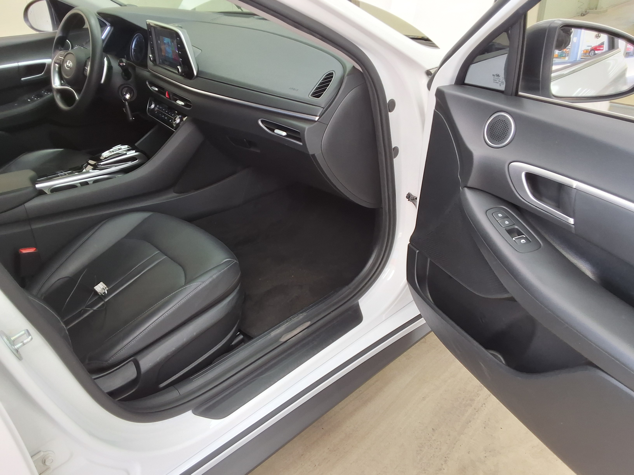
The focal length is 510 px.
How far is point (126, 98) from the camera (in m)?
1.885
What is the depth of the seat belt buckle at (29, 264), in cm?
147.0
